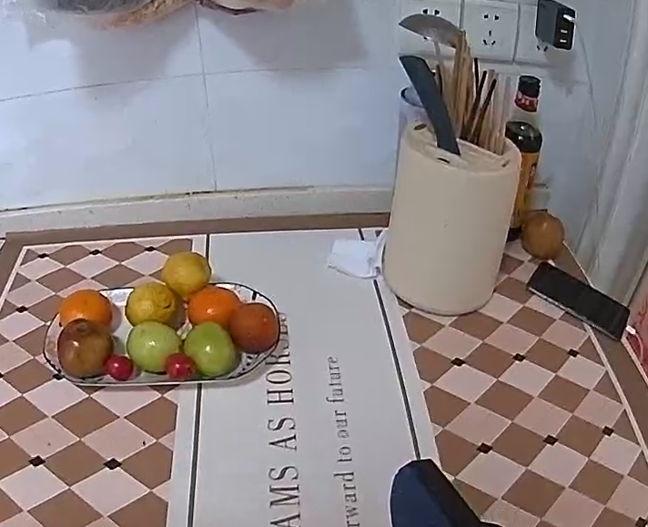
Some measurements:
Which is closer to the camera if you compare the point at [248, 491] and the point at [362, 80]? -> That would be the point at [248, 491].
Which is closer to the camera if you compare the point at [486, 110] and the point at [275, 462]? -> That would be the point at [275, 462].
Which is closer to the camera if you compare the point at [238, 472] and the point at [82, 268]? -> That would be the point at [238, 472].
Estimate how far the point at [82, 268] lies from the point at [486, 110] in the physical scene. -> I'd say 58.4 cm.
